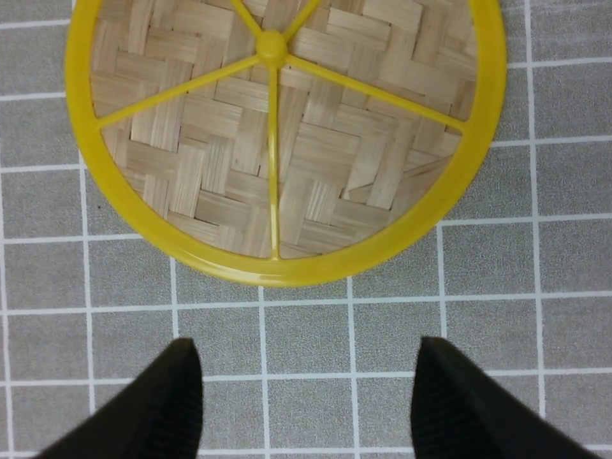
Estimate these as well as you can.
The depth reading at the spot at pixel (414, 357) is 30.1 centimetres.
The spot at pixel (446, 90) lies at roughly 27.9 centimetres from the camera.
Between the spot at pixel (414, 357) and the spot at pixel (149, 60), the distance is 20.1 centimetres.
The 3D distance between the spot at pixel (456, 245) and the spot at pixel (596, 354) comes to 8.9 centimetres.
